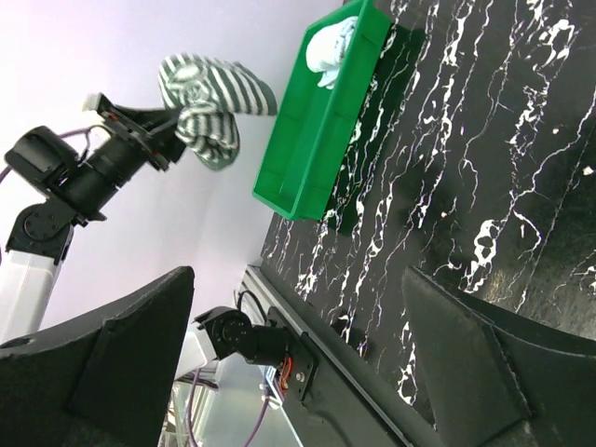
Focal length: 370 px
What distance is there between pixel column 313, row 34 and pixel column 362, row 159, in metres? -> 0.346 m
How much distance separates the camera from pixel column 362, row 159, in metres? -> 0.559 m
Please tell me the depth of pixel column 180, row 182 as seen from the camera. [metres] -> 0.777 m
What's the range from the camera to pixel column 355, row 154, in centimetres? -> 58.2 cm
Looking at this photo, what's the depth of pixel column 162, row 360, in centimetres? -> 11.6 cm
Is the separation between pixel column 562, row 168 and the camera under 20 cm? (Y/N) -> N
